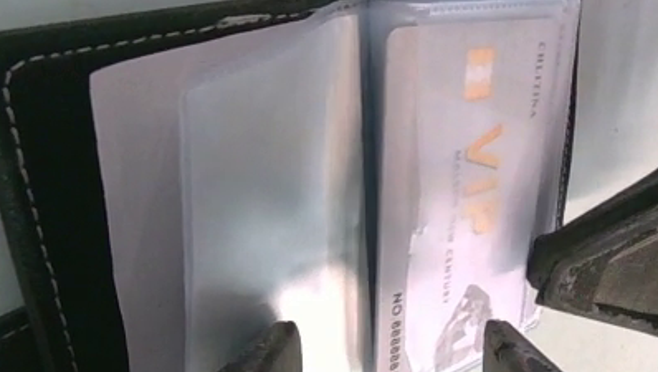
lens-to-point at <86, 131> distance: 0.11m
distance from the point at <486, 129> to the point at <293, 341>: 0.07m
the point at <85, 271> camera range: 0.11m
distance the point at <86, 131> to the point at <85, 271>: 0.02m
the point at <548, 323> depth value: 0.25m
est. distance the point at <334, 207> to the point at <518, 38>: 0.06m
